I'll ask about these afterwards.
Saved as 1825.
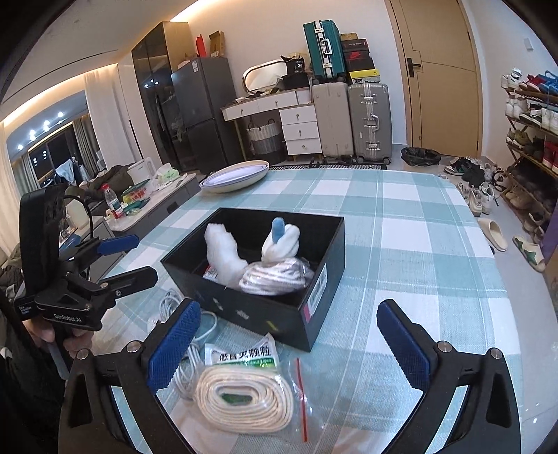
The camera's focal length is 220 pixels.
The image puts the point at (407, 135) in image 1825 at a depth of one thousand eight hundred forty-six millimetres.
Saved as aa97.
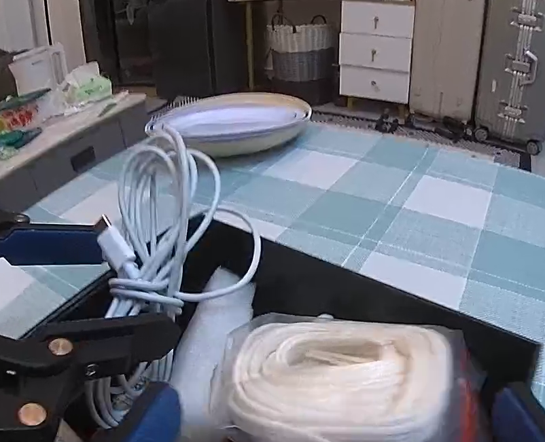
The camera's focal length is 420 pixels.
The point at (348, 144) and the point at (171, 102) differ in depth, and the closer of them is the point at (348, 144).
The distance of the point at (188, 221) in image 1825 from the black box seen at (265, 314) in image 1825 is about three hundred seventy millimetres.
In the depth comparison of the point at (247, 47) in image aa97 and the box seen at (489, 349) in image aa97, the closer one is the box seen at (489, 349) in image aa97.
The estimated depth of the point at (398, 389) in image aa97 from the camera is one hundred nine millimetres.
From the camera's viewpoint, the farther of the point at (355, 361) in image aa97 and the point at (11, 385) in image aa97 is the point at (355, 361) in image aa97.
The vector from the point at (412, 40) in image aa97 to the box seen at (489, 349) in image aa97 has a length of one thousand eight hundred forty millimetres.
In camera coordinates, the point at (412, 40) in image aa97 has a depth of one thousand six hundred seventy-three millimetres.
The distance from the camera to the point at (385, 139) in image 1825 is one thousand five hundred fifty-nine millimetres.
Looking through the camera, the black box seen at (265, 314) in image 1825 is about one hundred sixty-six millimetres away.
